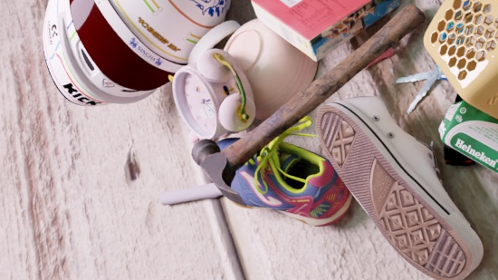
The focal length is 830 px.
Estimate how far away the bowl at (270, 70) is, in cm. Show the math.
Edge pixels: (237, 28), (291, 98)
Actual size: about 12.2 cm
Size in pixels = sqrt((291 - 237)^2 + (98 - 28)^2) = 88 px
Distance from the camera = focal length * actual size / size in pixels = 830 * 12.2 / 88 = 115.1 cm
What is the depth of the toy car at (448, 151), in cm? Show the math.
Edge pixels: (457, 95), (471, 165)
Actual size: about 8.2 cm
Size in pixels = sqrt((471 - 457)^2 + (165 - 95)^2) = 71 px
Distance from the camera = focal length * actual size / size in pixels = 830 * 8.2 / 71 = 95.9 cm
